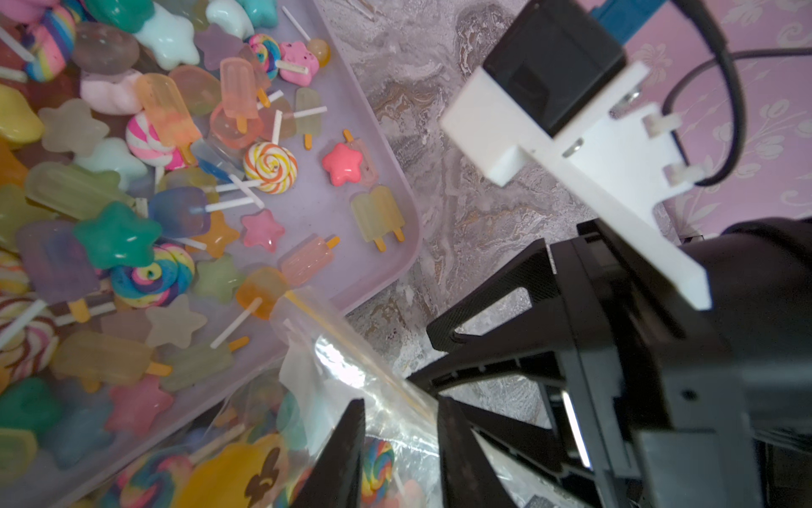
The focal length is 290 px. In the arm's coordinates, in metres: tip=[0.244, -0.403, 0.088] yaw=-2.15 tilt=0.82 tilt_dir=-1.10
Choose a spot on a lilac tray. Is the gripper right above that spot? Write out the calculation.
Lilac tray: pixel (311, 208)
Where the gripper would land: (341, 374)
Error right in the picture: about -0.022 m
Error up in the picture: about 0.086 m
Picture right, in the arm's axes = (cos(yaw), sin(yaw)) = (cos(-2.15), sin(-2.15)) = (-0.547, -0.837)
Picture up, in the arm's axes = (-sin(yaw), cos(yaw)) = (0.837, -0.547)
Move = error right * picture right + error up * picture up = -0.022 * (-0.547, -0.837) + 0.086 * (0.837, -0.547) = (0.084, -0.029) m
New position = tip + move = (0.244, -0.403) + (0.084, -0.029) = (0.328, -0.432) m
Distance to move = sqrt(0.084^2 + (-0.029)^2) = 0.089 m
Lined up (within 0.02 m)? 0.089 >= 0.02, so no
